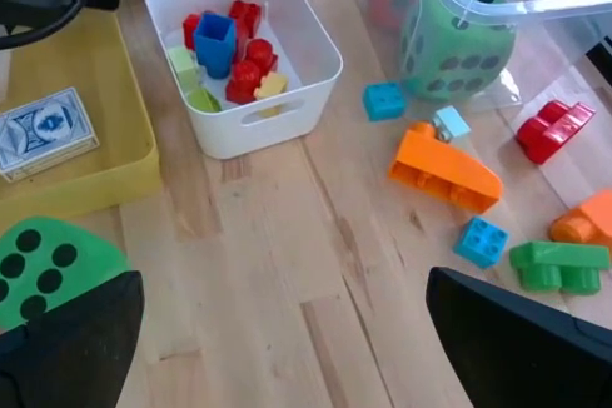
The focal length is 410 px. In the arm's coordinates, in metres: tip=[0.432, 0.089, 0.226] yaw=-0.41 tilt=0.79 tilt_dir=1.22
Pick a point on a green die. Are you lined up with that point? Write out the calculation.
Green die: at (49, 262)
Going straight down, the gripper lands at: (284, 370)
Gap right in the picture ≈ -0.156 m
Gap up in the picture ≈ 0.061 m
Picture right, in the arm's axes = (cos(yaw), sin(yaw)) = (cos(-0.41), sin(-0.41)) = (0.917, -0.399)
Picture up, in the arm's axes = (-sin(yaw), cos(yaw)) = (0.399, 0.917)
Move = gap right * picture right + gap up * picture up = -0.156 * (0.917, -0.399) + 0.061 * (0.399, 0.917) = (-0.119, 0.118) m
Goal = tip + move = (0.432, 0.089) + (-0.119, 0.118) = (0.313, 0.207) m
Length of the move = sqrt((-0.119)^2 + 0.118^2) = 0.168 m
Lined up (within 0.02 m)? 0.168 >= 0.02, so no
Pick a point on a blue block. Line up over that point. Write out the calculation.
Blue block: at (482, 239)
Going straight down, the gripper lands at: (284, 370)
Gap right in the picture ≈ 0.171 m
Gap up in the picture ≈ 0.105 m
Picture right, in the arm's axes = (cos(yaw), sin(yaw)) = (cos(-0.41), sin(-0.41)) = (0.917, -0.399)
Picture up, in the arm's axes = (-sin(yaw), cos(yaw)) = (0.399, 0.917)
Move = gap right * picture right + gap up * picture up = 0.171 * (0.917, -0.399) + 0.105 * (0.399, 0.917) = (0.199, 0.028) m
Goal = tip + move = (0.432, 0.089) + (0.199, 0.028) = (0.631, 0.117) m
Length of the move = sqrt(0.199^2 + 0.028^2) = 0.201 m
Already lined up (within 0.02 m)? 0.201 >= 0.02, so no
